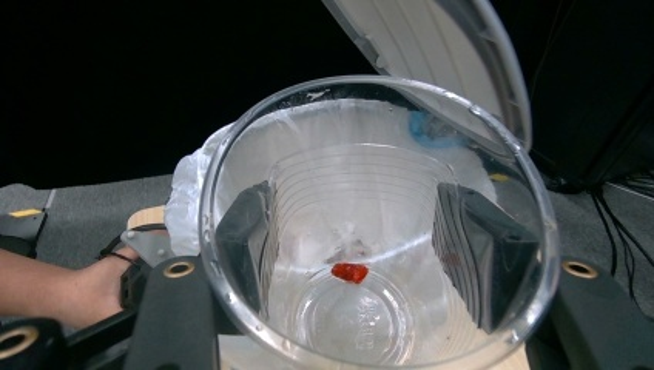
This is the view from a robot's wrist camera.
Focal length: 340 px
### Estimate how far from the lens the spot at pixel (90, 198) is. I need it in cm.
About 144.7 cm

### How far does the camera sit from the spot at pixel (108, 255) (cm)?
About 33.6 cm

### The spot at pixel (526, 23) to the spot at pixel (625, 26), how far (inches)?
About 12.4 in

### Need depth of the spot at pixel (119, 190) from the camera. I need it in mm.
About 1495 mm

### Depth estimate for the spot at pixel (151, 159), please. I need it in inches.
About 50.3 in

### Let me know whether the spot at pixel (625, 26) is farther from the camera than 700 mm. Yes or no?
Yes

